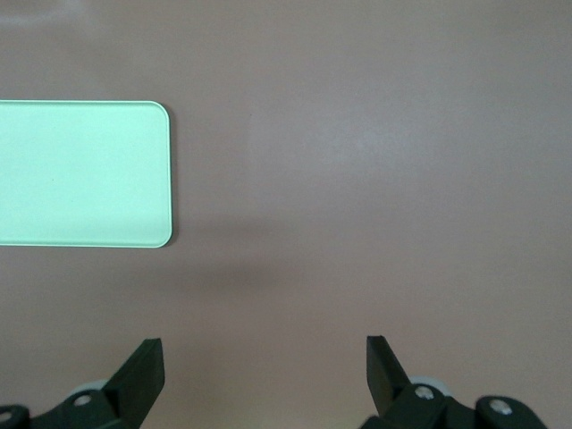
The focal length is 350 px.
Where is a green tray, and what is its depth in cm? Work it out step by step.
Position in the image: (86, 164)
Opposite edges: (85, 101), (85, 245)
Span in the image = 245 - 101 = 144 px
Physical span ≈ 26.5 cm
Depth = focal length · physical span / span in the image = 350 · 26.5 / 144 = 64.4 cm
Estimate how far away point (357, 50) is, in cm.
59.9
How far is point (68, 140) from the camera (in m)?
0.625
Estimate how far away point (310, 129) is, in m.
0.617
